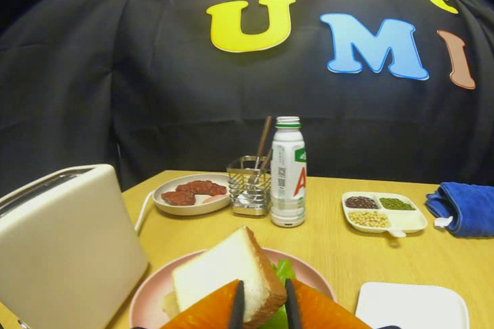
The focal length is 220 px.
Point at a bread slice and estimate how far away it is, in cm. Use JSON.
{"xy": [234, 261], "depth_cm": 15.5}
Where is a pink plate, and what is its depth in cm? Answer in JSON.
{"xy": [149, 293], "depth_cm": 20.1}
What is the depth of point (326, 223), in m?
0.40
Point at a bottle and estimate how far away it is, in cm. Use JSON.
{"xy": [288, 161], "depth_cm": 34.6}
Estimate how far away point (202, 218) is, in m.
0.44
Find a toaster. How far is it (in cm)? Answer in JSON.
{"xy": [83, 266], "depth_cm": 14.3}
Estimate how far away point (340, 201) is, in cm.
48.3
